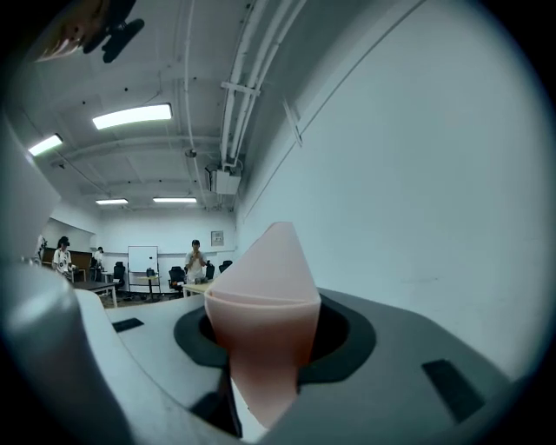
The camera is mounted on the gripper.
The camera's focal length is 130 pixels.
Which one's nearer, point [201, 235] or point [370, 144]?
point [370, 144]
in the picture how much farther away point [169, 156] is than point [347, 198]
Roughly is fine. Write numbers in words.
six feet
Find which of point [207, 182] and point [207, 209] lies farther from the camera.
point [207, 209]
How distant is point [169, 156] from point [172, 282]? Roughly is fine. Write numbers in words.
twelve feet
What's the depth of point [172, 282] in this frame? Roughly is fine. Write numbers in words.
eleven feet
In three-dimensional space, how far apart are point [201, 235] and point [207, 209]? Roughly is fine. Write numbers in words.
three feet
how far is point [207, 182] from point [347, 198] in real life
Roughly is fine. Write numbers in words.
ten feet
